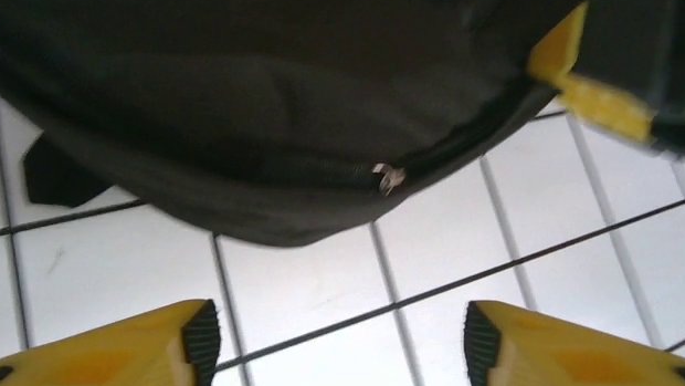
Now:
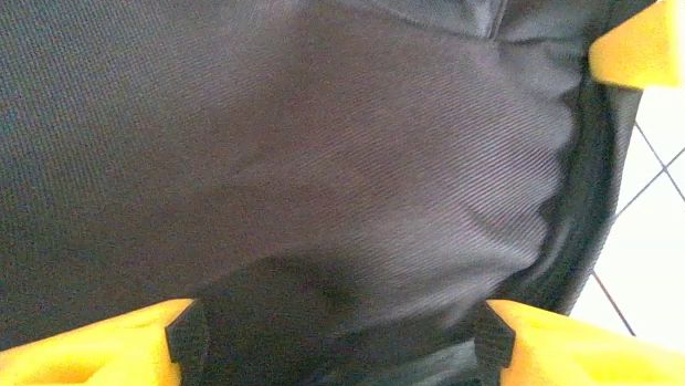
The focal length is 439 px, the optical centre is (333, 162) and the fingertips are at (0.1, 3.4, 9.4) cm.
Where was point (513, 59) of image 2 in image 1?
[480, 48]
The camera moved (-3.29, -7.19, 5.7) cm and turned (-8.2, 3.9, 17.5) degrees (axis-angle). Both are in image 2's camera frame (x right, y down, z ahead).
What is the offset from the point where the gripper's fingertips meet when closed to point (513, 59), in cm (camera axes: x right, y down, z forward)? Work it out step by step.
Match in image 1: (480, 48)
Lens distortion: small
Corrected for the turn = (480, 48) rotated by (8.2, -3.9, -17.5) degrees = (403, -55)
Parallax in y = -55 - 59 = -114 px
Pixels from centre = -55 - 162 = -217 px
Depth = (focal length * move down - pixels from centre * move ahead) / parallax = (439 * (-7.19) - (-217) * 5.7) / (-114) = (-3156.41 - (-1236.9)) / (-114) = -1919.51 / (-114) = 16.8 cm
Right of the camera = (x - centre x) * depth / focal length = (513 - 333) * 16.8 / 439 = 6.9 cm
Down from the camera = (y - centre y) * depth / focal length = (59 - 162) * 16.8 / 439 = -3.9 cm
From the fingertips = (right, down, depth) - fingertips = (6.9, -3.9, 16.8) - (0.1, 3.4, 9.4) = (6.8, -7.3, 7.4) cm
Between the fingers? no
